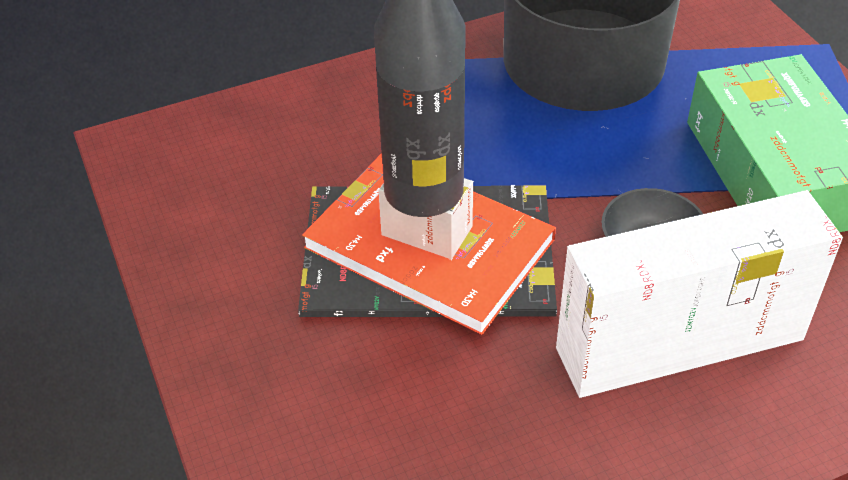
- The book @ <428, 274> from the point at <36, 97>, distance?
Options: 134.0 inches | 38.9 inches | 88.8 inches | 58.8 inches
- 58.8 inches
- In this picture, how far from the camera is the point at <839, 52>?
Options: 91.7 inches | 147.1 inches
- 91.7 inches
- How far would I have to move to get from the box @ <774, 133> to the point at <354, 315> in a straight line?
Options: 18.3 inches | 35.0 inches
- 18.3 inches
- Estimate, in the real 3D scene, the distance from the point at <341, 272> to the point at <441, 214>.
Options: 5.0 inches | 8.3 inches
- 5.0 inches
- which one is more distant the box @ <774, 133> or the point at <36, 97>
Options: the point at <36, 97> | the box @ <774, 133>
- the point at <36, 97>
- Checking: how far is the book @ <428, 274> from my camera right now?
Options: 41.8 inches | 20.0 inches
- 41.8 inches
- How far does the point at <362, 325> lie from the point of view of this shot?
Options: 41.8 inches | 86.8 inches
- 41.8 inches
- Order the point at <441, 214> and the point at <229, 16> by distance to the camera: which is closest?
Options: the point at <441, 214> | the point at <229, 16>
- the point at <441, 214>
